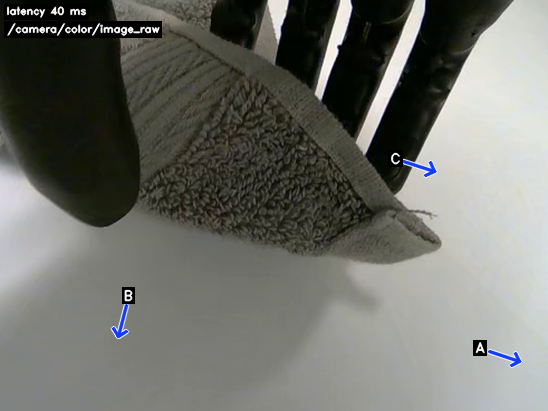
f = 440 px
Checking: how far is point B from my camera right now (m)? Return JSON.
{"estimate_m": 0.146}
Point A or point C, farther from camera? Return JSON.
{"estimate": "point C"}
